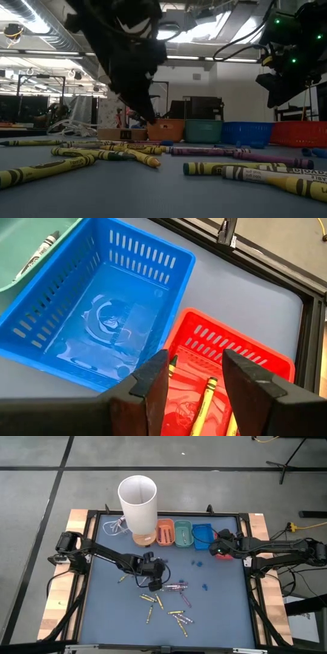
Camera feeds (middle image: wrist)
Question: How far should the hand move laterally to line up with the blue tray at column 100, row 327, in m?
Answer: Left by 0.092 m.

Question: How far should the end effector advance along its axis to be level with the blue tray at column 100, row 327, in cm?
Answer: 9.5 cm.

